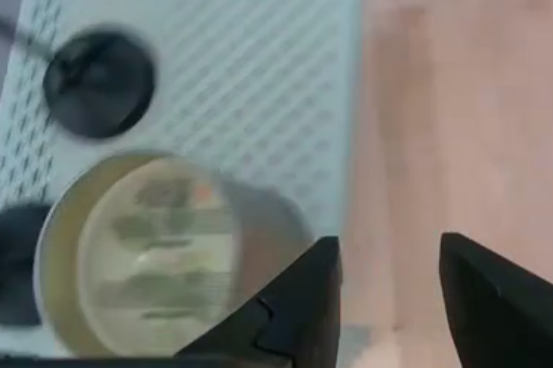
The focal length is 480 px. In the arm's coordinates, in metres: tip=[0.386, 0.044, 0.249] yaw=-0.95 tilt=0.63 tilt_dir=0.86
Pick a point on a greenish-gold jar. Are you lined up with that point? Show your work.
Greenish-gold jar: pixel (147, 251)
Spot straight below the gripper: (417, 281)
Offset right in the image ≈ -0.084 m
Offset up in the image ≈ 0.003 m
Image right, in the arm's axes = (cos(yaw), sin(yaw)) = (cos(-0.95), sin(-0.95)) = (0.582, -0.813)
Image up, in the arm's axes = (-sin(yaw), cos(yaw)) = (0.813, 0.582)
Move = offset right × image right + offset up × image up = -0.084 × (0.582, -0.813) + 0.003 × (0.813, 0.582) = (-0.046, 0.070) m
Target = tip + move = (0.386, 0.044) + (-0.046, 0.070) = (0.340, 0.114) m
Length of the move = √((-0.046)² + 0.070²) = 0.084 m
Lined up (within 0.02 m)? 0.084 ≥ 0.02, so no
